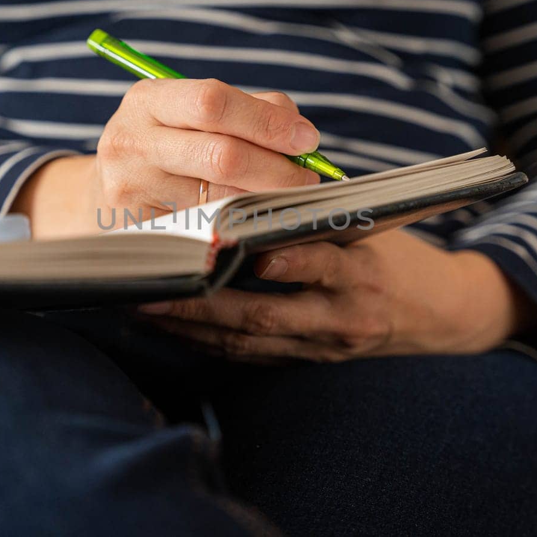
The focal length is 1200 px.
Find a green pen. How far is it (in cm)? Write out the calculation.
Pixel: (165, 71)
Edges: (90, 35), (348, 179)
Size in the image = √((348 - 90)² + (179 - 35)²) = 295 px
Real size ≈ 13.5 cm
Distance = focal length · real size / size in the image = 1200 · 13.5 / 295 = 54.9 cm
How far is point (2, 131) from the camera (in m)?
0.69
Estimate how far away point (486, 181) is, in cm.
50.0
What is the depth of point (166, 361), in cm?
57.9
